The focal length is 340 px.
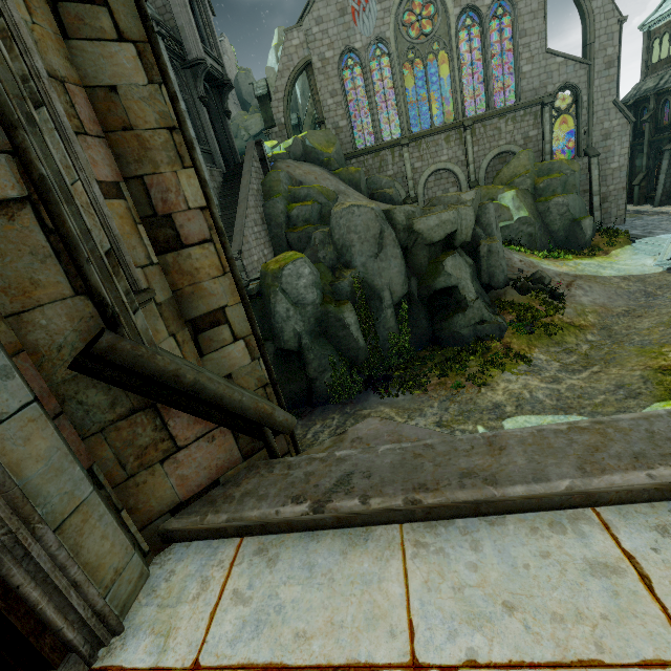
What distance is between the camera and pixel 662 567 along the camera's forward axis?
189 centimetres

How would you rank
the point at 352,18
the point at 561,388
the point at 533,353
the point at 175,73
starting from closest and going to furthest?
the point at 561,388
the point at 533,353
the point at 175,73
the point at 352,18

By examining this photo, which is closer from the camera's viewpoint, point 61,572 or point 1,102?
point 1,102

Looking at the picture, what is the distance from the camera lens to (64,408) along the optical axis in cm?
228

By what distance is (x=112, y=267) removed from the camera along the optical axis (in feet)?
8.08

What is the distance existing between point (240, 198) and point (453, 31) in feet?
69.2

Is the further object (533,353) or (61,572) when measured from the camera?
(533,353)

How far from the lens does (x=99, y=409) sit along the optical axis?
2.40 meters

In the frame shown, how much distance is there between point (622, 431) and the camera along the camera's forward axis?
8.28ft

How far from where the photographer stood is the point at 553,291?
60.7 feet

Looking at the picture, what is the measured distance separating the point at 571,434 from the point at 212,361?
13.8 feet

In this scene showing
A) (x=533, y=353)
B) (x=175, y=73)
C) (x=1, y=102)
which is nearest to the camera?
(x=1, y=102)

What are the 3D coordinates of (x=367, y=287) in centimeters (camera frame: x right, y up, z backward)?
(157, 235, -1652)

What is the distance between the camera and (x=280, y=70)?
26297 mm

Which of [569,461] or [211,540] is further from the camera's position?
[211,540]

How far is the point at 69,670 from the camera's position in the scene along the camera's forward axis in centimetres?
200

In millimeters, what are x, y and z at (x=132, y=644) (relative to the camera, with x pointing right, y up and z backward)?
(-1327, -2020, -2195)

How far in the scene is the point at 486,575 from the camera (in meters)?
2.07

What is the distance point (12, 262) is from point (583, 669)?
3761 mm

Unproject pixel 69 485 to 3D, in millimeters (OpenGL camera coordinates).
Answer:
(-1714, -970, -2164)

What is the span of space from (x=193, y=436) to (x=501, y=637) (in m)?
2.46

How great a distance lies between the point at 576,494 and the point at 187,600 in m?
2.77

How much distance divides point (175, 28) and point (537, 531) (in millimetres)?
26783
